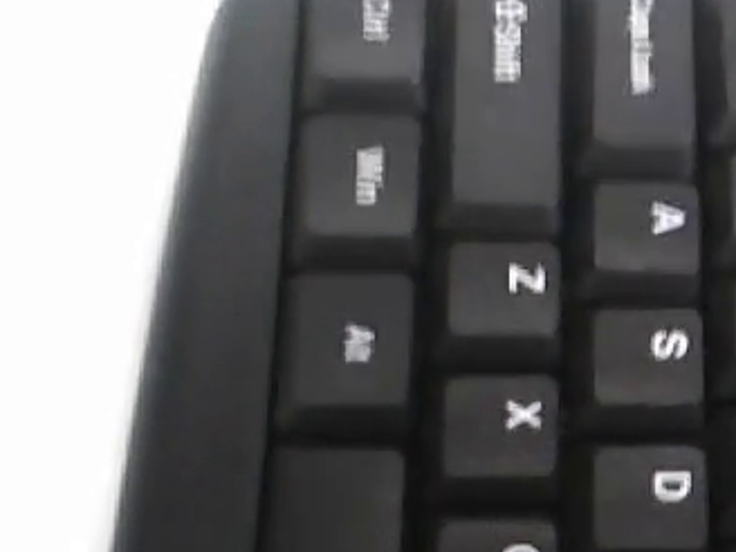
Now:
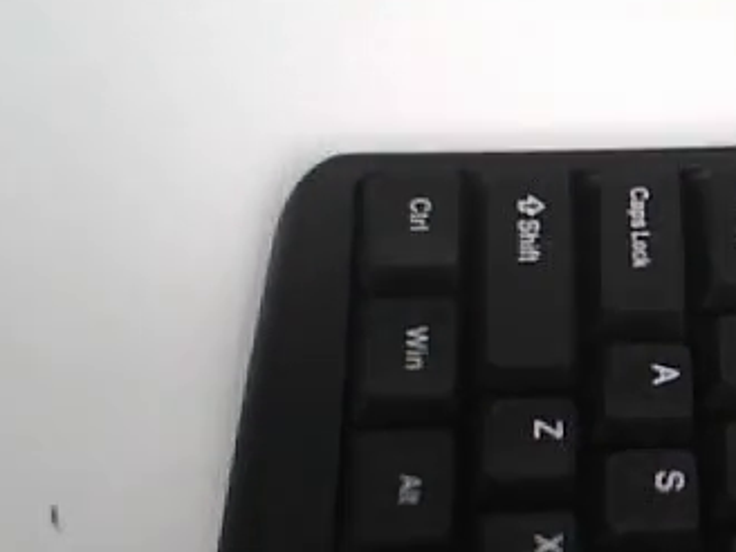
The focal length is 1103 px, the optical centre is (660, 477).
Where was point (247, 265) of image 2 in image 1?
[176, 80]
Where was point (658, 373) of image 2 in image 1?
[659, 219]
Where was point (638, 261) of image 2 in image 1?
[638, 83]
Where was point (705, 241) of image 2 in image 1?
[720, 62]
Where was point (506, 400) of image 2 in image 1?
[476, 243]
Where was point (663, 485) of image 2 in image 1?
[661, 350]
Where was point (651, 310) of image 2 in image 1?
[653, 143]
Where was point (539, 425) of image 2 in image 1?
[516, 274]
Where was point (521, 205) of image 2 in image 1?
[499, 6]
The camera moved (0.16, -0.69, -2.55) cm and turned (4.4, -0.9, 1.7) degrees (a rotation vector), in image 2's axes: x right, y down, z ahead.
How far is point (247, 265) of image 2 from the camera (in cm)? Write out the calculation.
Same point in image 1: (176, 80)
Lens distortion: small
Without the rotation = (176, 80) rotated by (-4.4, 0.9, -1.7) degrees = (198, 189)
Disparity in y = 189 - 265 = -76 px
Pixels from centre = 189 - 477 = -288 px
Depth = (focal length * move down - pixels from centre * move ahead) / disparity = (1103 * (-0.69) - (-288) * (-2.55)) / (-76) = (-761.07 - 734.4) / (-76) = -1495.47 / (-76) = 19.7 cm
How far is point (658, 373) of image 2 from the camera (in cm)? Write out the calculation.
Same point in image 1: (659, 219)
Lens distortion: small
Without the rotation = (659, 219) rotated by (-4.4, 0.9, -1.7) degrees = (670, 307)
Disparity in y = 307 - 373 = -66 px
Pixels from centre = 307 - 477 = -170 px
Depth = (focal length * move down - pixels from centre * move ahead) / disparity = (1103 * (-0.69) - (-170) * (-2.55)) / (-66) = (-761.07 - 433.5) / (-66) = -1194.57 / (-66) = 18.1 cm
